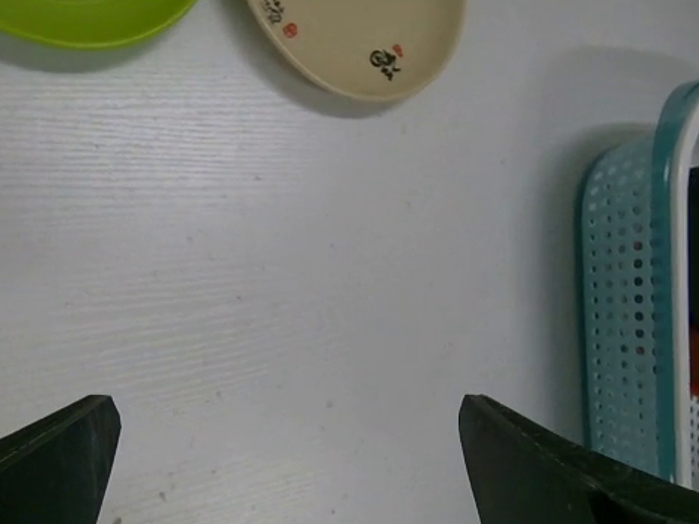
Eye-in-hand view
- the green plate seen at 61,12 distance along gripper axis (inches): 7.2
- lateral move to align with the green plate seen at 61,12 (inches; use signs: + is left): +3.9
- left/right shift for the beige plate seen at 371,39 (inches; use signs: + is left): -1.7
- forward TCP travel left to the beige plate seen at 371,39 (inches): 10.2
